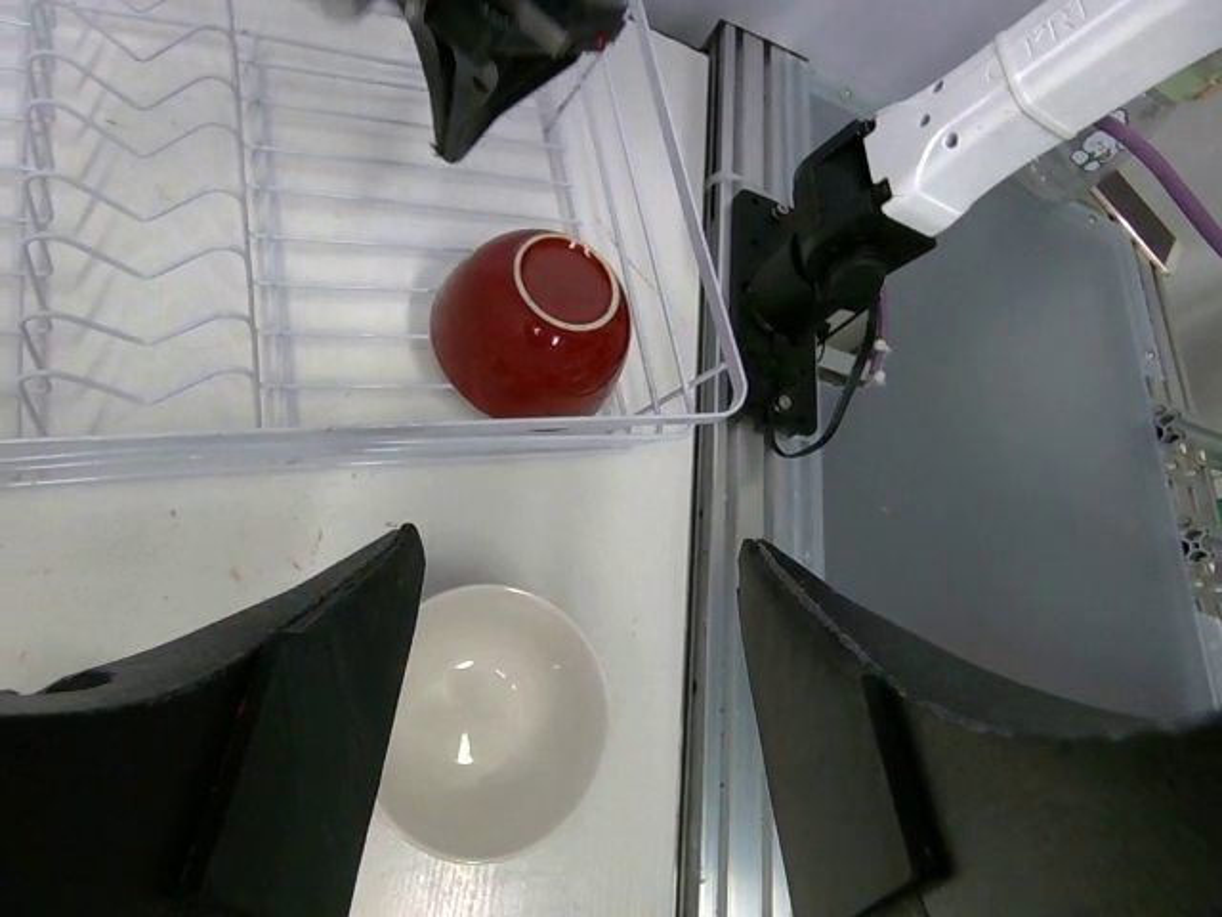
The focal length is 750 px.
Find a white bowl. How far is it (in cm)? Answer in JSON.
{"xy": [497, 736], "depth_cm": 38.6}
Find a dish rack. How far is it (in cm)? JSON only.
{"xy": [230, 287], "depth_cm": 40.6}
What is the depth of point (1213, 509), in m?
0.730
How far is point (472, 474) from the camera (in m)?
0.427
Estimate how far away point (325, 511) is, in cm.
38.8
